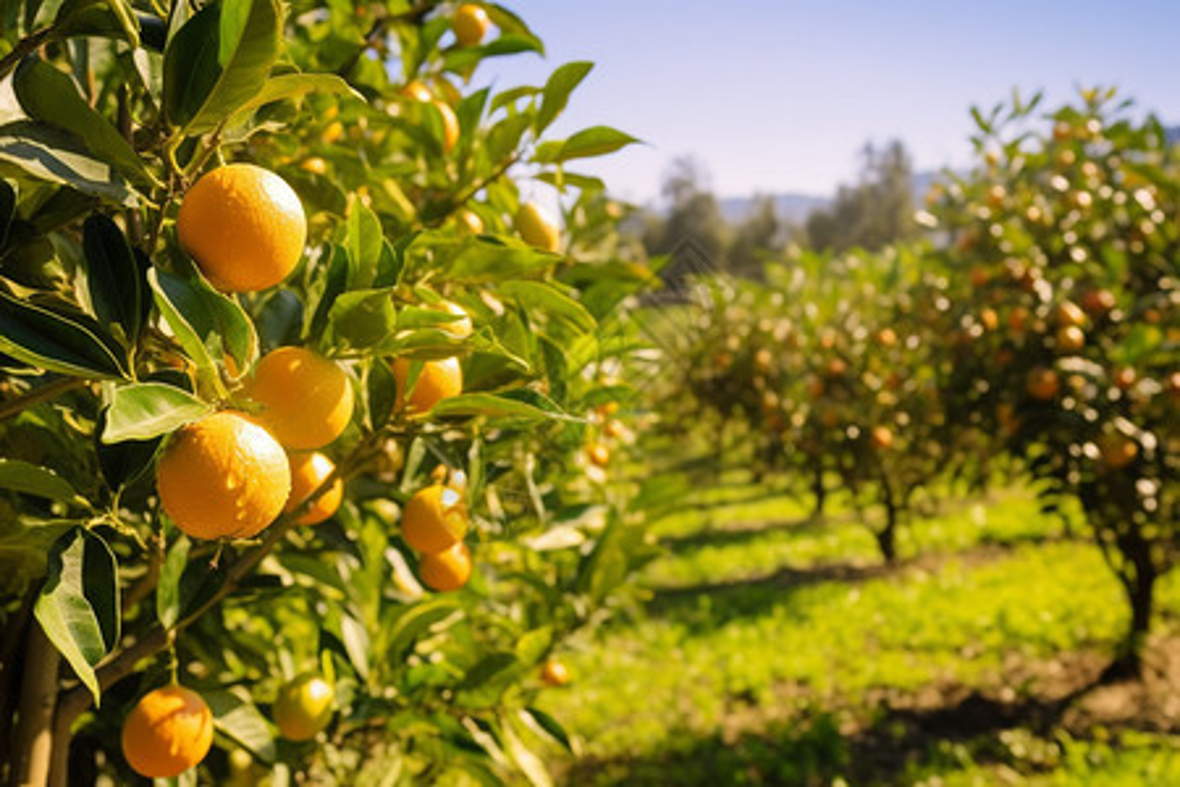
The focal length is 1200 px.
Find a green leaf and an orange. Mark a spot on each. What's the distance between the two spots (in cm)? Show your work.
Green leaf: pixel (82, 602), depth ≈ 67.9 cm
Orange: pixel (224, 476), depth ≈ 66.2 cm
Offset in the image plane ≈ 11.2 cm
Depth offset = 67.9 − 66.2 = 1.7 cm
Straight-line distance = √(offset in the image plane² + depth offset²) = √(11.2² + 1.7²) = 11.3 cm
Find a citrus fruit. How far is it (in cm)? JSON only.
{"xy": [242, 226], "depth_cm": 66.8}
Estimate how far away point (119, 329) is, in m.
0.674
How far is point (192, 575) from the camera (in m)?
0.796
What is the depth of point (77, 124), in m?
0.670
